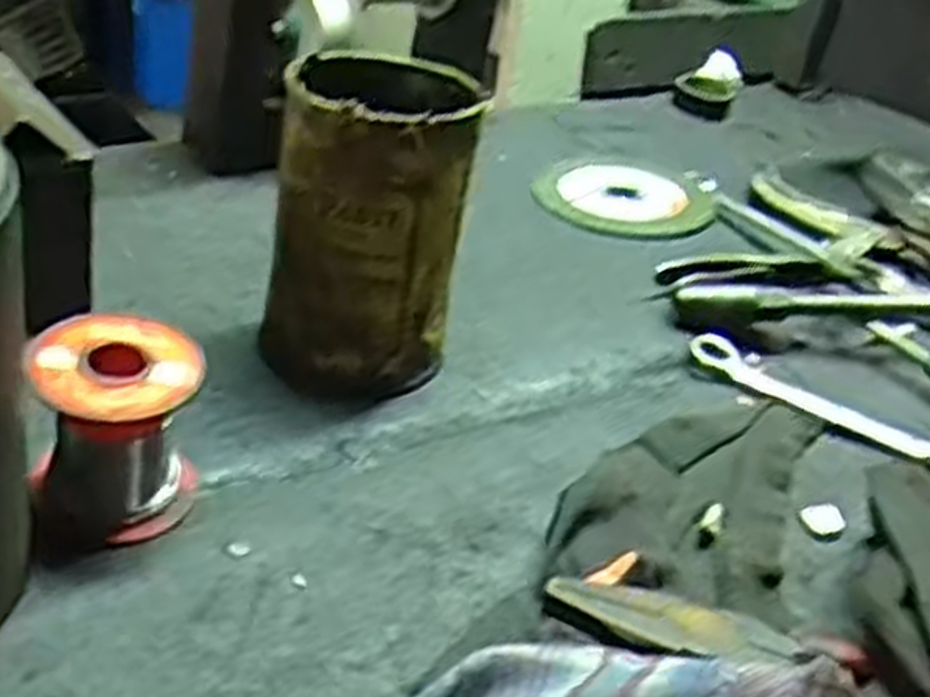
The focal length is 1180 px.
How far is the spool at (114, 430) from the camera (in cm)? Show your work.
Edge pixels: (114, 313), (114, 545)
Real size ≈ 7.5 cm
Size in pixels = 545 − 313 = 232 px
Depth = focal length × real size ÷ size in pixels = 1180 × 7.5 ÷ 232 = 38.1 cm
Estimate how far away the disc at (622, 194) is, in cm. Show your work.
Edge pixels: (529, 187), (716, 213)
Real size ≈ 10.5 cm
Size in pixels = √((716 − 529)² + (213 − 187)²) = 189 px
Depth = focal length × real size ÷ size in pixels = 1180 × 10.5 ÷ 189 = 65.6 cm
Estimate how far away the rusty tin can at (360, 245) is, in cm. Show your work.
Edge pixels: (391, 54), (356, 399)
Real size ≈ 13.4 cm
Size in pixels = √((391 − 356)² + (399 − 54)²) = 347 px
Depth = focal length × real size ÷ size in pixels = 1180 × 13.4 ÷ 347 = 45.6 cm
